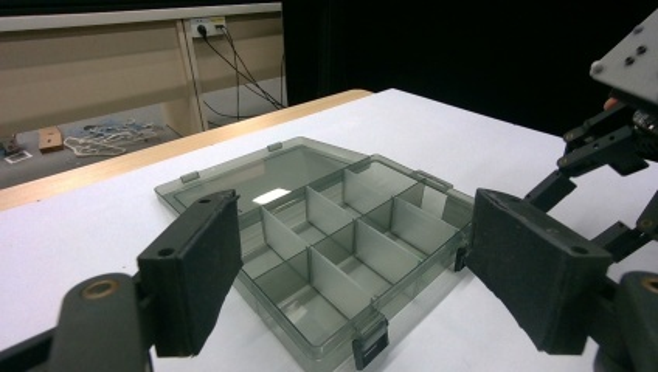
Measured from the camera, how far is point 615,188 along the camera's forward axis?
39.2 centimetres

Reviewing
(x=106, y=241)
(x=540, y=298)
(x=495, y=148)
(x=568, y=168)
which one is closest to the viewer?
(x=540, y=298)

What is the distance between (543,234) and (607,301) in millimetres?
16

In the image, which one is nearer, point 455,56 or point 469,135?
point 469,135

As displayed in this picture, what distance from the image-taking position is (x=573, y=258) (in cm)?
6.4

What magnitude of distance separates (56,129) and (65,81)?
942mm

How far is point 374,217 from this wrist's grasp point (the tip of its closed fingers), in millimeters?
176

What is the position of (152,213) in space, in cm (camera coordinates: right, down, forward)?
(-17.8, 2.7, 33.9)

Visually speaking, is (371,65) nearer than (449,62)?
No

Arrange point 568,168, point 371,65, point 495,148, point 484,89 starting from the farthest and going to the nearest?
1. point 371,65
2. point 484,89
3. point 495,148
4. point 568,168

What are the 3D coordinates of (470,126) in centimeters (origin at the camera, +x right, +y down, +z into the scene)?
(22.7, -9.7, 53.9)

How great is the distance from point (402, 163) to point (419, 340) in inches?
9.74

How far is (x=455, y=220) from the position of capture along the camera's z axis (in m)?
0.31

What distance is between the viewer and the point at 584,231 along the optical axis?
0.33 m

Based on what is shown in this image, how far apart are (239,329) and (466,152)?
1.207 feet

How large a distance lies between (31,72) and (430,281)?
1.64m

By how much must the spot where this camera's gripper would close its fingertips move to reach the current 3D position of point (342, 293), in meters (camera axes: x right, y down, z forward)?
(-0.001, 0.066, 0.118)

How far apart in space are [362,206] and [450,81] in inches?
38.18

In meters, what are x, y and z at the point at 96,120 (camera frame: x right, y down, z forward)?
(-1.518, -0.434, 2.183)

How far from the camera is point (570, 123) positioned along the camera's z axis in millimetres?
908

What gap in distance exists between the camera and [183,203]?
1.152 ft

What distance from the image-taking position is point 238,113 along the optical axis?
2.25 metres

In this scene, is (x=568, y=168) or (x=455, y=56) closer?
(x=568, y=168)

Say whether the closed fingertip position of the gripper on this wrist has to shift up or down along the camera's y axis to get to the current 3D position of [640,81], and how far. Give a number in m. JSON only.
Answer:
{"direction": "up", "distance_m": 0.068}

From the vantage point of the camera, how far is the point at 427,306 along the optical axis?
25.0 cm

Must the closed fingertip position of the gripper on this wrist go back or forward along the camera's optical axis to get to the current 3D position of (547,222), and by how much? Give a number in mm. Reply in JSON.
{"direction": "back", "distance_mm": 35}

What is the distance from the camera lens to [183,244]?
70 mm
